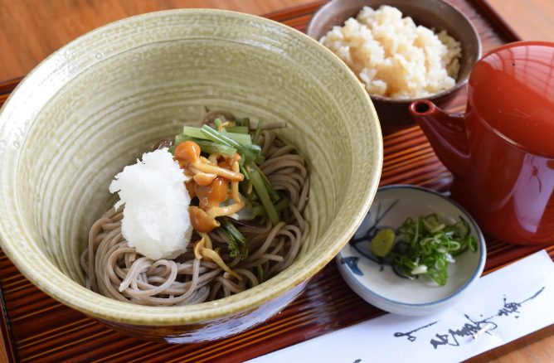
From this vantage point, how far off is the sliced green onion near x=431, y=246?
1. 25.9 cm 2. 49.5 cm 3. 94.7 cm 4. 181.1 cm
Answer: 2
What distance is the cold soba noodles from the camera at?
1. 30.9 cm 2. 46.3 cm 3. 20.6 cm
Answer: 2
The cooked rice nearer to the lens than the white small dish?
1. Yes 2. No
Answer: 2
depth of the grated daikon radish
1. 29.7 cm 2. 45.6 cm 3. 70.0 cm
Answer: 2
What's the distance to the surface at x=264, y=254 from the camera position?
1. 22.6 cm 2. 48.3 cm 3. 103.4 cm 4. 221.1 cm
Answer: 2
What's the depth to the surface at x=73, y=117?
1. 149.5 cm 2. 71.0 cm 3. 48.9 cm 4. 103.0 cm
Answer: 3
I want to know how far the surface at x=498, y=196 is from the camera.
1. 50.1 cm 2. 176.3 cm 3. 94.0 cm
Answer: 1
